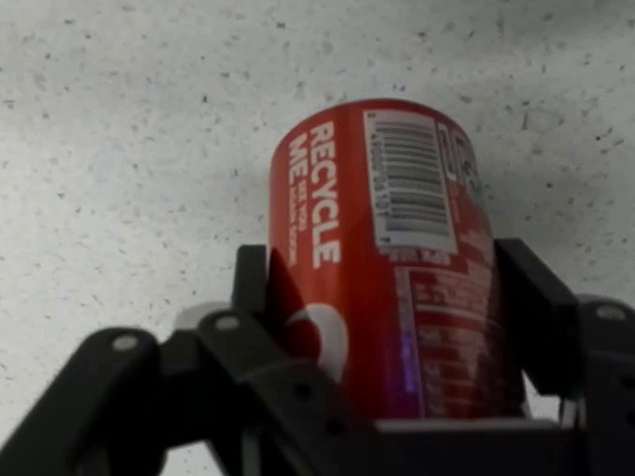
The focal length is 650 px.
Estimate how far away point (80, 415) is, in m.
0.10
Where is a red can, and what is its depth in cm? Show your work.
Pixel: (383, 249)
Edge pixels: (272, 289), (493, 247)
Size in the image = √((493 - 272)² + (289 - 247)²) = 225 px
True size ≈ 5.2 cm
Depth = focal length × true size / size in the image = 650 × 5.2 / 225 = 15.0 cm
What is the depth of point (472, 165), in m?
0.16
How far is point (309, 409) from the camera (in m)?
0.09
